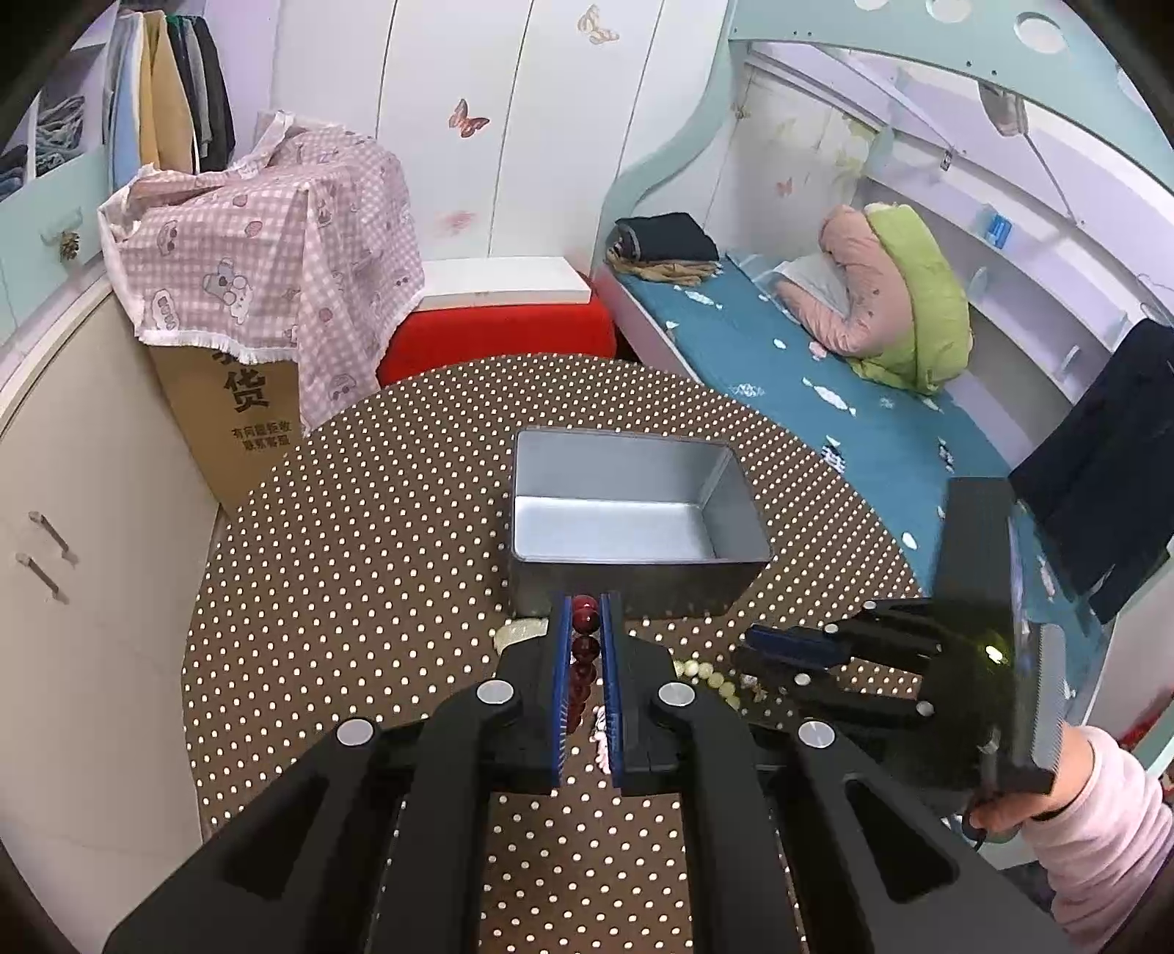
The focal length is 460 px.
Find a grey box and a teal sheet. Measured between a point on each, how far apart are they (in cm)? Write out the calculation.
Grey box: pixel (658, 521), depth ≈ 31.9 cm
Teal sheet: pixel (894, 445), depth ≈ 100.3 cm
Offset across the image ≈ 77.3 cm
Depth offset = 100.3 - 31.9 = 68.4 cm
Total distance = √(offset across the image² + depth offset²) = √(77.3² + 68.4²) = 103.2 cm
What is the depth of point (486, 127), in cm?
103.3
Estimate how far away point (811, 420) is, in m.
0.99
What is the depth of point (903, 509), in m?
0.84
